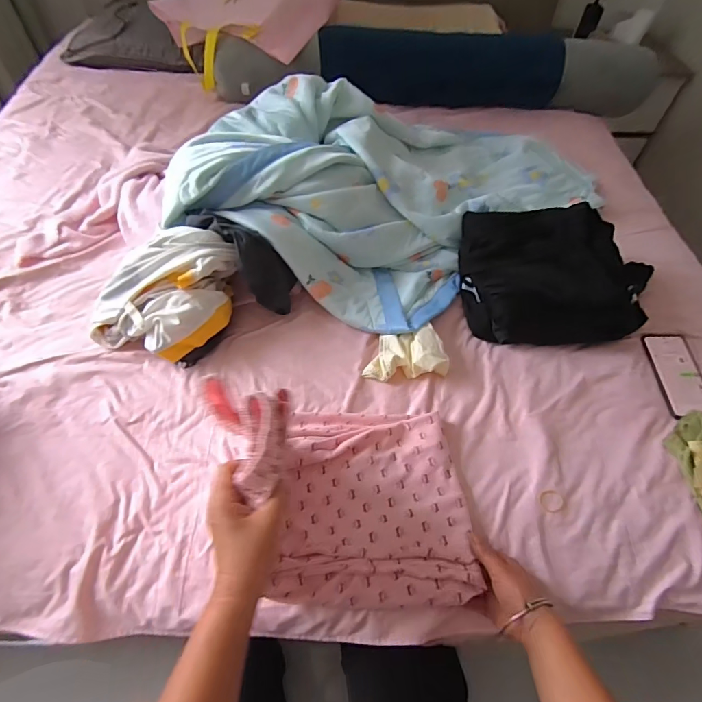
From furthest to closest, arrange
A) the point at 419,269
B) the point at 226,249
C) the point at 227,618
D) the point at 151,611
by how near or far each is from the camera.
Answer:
1. the point at 419,269
2. the point at 226,249
3. the point at 151,611
4. the point at 227,618

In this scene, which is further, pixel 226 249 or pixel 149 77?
pixel 149 77

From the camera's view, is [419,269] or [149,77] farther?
[149,77]

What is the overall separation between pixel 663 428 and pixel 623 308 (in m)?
0.213

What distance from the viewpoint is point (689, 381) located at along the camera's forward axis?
716mm

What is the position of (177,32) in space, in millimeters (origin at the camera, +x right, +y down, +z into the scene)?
(-507, -929, 1218)

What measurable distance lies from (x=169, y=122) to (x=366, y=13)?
0.755 metres

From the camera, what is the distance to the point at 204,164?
2.385ft

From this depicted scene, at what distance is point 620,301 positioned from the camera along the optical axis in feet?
2.424

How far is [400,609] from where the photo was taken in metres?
0.511

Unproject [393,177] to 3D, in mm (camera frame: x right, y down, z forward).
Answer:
(84, -347, 835)

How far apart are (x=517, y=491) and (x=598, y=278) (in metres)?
0.382

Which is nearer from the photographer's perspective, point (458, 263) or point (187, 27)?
point (458, 263)

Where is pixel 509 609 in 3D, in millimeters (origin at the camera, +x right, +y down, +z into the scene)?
(181, 294, 476)

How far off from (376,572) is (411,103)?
1326 mm

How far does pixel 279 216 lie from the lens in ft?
2.442

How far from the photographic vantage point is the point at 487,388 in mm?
694

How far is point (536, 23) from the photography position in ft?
5.309

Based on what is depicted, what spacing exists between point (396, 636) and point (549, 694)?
17.5cm

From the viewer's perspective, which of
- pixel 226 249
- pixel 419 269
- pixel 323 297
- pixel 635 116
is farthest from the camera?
pixel 635 116

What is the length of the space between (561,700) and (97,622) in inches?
21.08

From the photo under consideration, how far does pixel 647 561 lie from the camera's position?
54.8 cm

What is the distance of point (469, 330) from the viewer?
2.508ft
